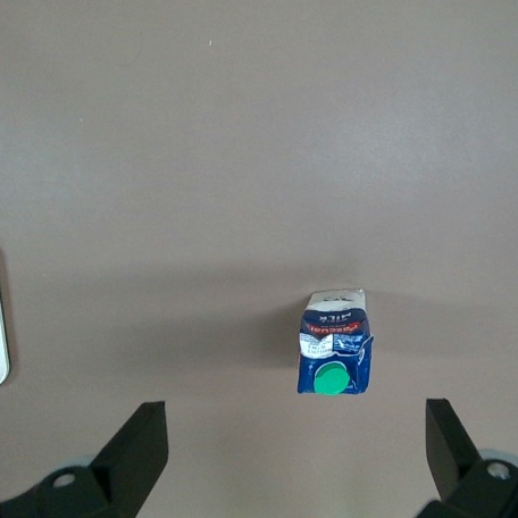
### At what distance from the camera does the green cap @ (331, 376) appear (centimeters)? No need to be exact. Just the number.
42

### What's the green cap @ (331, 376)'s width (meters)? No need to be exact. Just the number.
0.03

